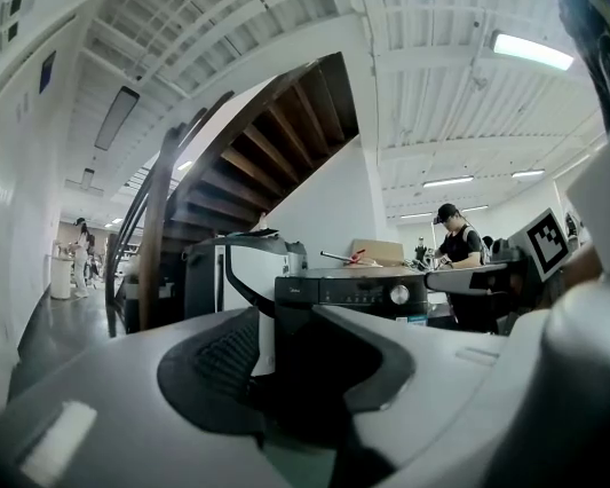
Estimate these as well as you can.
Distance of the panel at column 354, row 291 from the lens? approximately 0.63 metres
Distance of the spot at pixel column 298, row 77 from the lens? approximately 0.99 metres
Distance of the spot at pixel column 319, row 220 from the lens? approximately 2.25 metres
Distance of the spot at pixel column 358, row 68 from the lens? approximately 0.99 metres
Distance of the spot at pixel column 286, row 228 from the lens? approximately 2.36 metres
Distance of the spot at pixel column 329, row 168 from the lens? approximately 2.23 metres
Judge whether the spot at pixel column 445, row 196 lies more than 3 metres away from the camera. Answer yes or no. yes
